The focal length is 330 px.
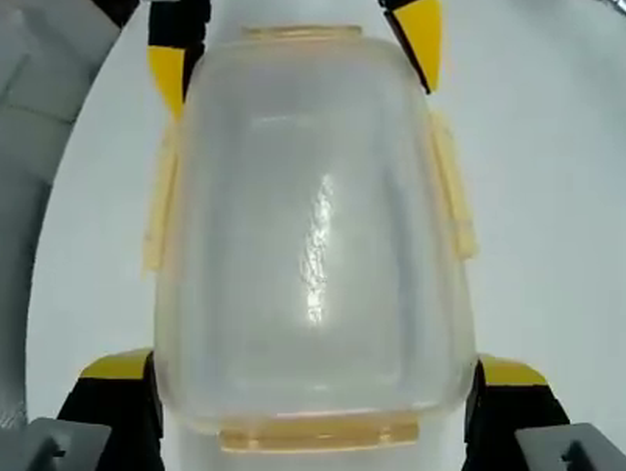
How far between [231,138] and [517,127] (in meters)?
0.218

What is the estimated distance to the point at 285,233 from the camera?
0.119m

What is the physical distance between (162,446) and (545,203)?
0.956ft

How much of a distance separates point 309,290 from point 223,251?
0.034m

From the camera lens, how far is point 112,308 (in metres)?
0.169

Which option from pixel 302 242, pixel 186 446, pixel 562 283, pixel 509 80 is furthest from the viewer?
pixel 509 80

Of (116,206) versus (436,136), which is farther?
(116,206)

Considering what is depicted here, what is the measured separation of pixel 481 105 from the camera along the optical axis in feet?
0.724

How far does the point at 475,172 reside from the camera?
0.657 feet

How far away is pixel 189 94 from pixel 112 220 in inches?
4.05

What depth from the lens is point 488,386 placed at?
80 mm

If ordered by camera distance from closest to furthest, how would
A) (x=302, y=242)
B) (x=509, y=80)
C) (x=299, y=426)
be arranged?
(x=299, y=426), (x=302, y=242), (x=509, y=80)

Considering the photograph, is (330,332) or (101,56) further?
(101,56)

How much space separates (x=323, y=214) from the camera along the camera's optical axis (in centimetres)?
12.1

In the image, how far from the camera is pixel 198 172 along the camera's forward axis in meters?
0.128

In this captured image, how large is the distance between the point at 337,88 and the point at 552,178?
0.183m

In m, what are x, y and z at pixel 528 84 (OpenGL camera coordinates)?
(0.201, 0.134, -0.233)

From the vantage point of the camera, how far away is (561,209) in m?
0.192

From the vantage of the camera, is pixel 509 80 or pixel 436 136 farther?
pixel 509 80

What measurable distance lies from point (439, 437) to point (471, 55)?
0.298 m

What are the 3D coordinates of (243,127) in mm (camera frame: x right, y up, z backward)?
(-31, 48, -138)

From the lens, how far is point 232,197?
0.125 metres

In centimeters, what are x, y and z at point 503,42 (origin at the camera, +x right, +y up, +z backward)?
(19.8, 19.2, -25.3)
